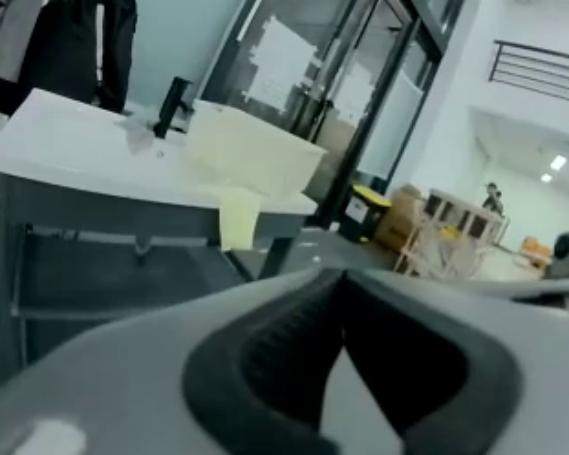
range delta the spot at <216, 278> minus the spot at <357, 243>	-196 cm
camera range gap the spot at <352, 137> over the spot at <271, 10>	119 cm
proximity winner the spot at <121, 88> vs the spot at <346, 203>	The spot at <121, 88>
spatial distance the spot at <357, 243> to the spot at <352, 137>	111 cm
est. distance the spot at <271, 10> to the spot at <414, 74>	221 cm
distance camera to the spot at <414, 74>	271 cm
